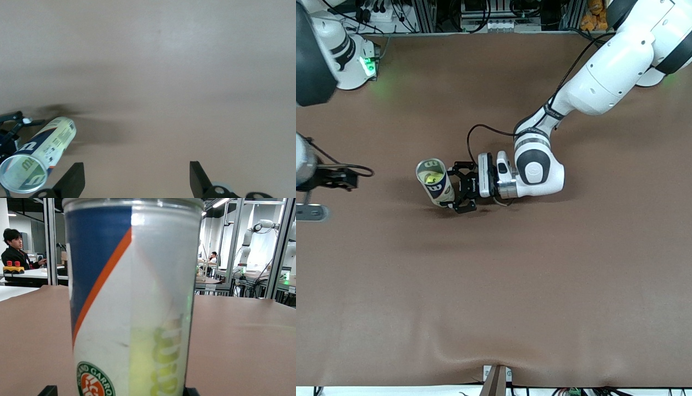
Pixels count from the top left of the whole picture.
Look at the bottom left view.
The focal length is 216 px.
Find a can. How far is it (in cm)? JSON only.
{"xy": [133, 321], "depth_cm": 9.2}
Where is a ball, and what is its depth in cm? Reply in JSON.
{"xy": [150, 370], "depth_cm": 10.1}
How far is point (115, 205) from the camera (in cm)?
8.1
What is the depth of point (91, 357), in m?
0.102
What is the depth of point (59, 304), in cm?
78.8
